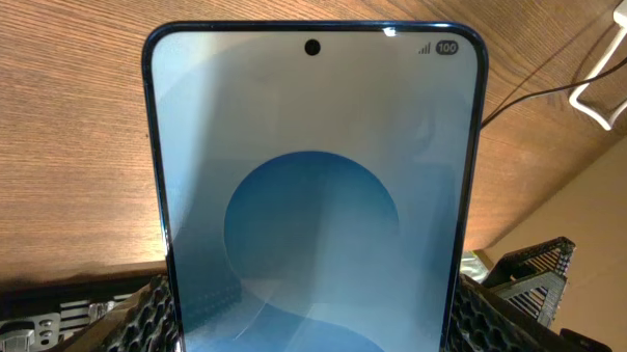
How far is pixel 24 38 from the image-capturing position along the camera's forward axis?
17.3 cm

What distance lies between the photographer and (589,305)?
733 mm

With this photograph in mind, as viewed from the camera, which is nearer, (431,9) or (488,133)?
(431,9)

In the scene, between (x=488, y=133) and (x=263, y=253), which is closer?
(x=263, y=253)

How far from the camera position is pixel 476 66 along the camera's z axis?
73mm

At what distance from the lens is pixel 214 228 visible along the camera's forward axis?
83 mm

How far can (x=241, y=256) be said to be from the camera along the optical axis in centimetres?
8.5

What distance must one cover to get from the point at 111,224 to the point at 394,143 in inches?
11.28

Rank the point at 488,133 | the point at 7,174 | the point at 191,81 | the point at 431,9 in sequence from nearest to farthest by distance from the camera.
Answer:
the point at 191,81 → the point at 7,174 → the point at 431,9 → the point at 488,133

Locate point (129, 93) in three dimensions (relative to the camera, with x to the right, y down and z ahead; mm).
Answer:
(-118, -52, 215)

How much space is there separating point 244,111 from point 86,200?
245 mm

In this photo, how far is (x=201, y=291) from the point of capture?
88 millimetres

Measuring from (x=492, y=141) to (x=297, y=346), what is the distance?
0.466 metres

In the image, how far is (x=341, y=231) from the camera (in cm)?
8.3

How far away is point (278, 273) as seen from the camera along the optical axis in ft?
0.282

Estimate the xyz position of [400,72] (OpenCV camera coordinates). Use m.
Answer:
(0.019, -0.023, 0.073)

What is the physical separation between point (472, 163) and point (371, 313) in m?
0.046
